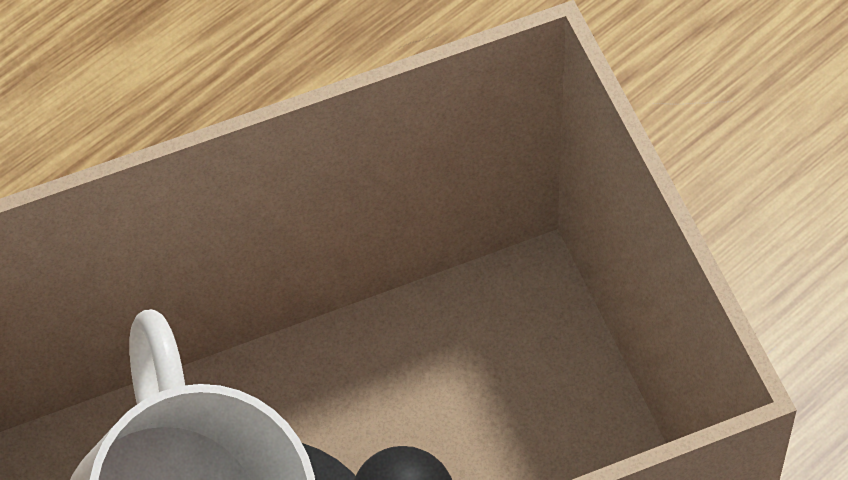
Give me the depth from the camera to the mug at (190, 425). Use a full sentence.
The distance between the lens and the mug at (190, 425) is 93.0 cm.
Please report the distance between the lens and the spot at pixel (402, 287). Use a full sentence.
The camera is separated from the spot at pixel (402, 287) by 106.1 cm.
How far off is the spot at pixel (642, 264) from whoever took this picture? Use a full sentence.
Measured from the camera, the spot at pixel (642, 264) is 95.1 cm away.
